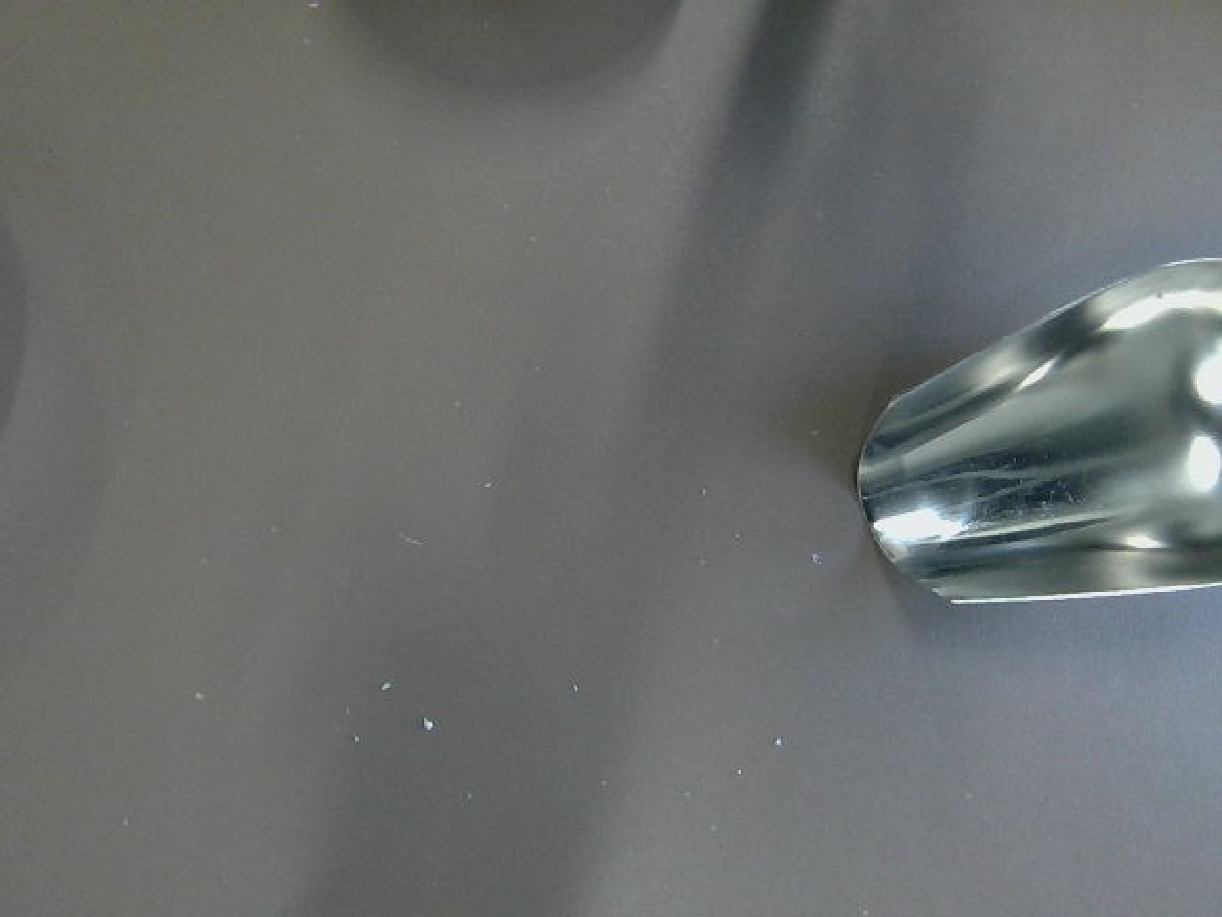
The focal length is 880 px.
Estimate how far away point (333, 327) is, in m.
0.32
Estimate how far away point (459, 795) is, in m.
0.30
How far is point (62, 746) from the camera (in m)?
0.30
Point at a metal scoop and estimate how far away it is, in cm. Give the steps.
Pixel: (1051, 469)
Edge pixels: (1037, 323), (1047, 596)
Apparent size = sqrt((1047 - 1037)**2 + (596 - 323)**2) = 273 px
Actual size ~ 8.9 cm
Depth = focal length * actual size / apparent size = 880 * 8.9 / 273 = 28.7 cm
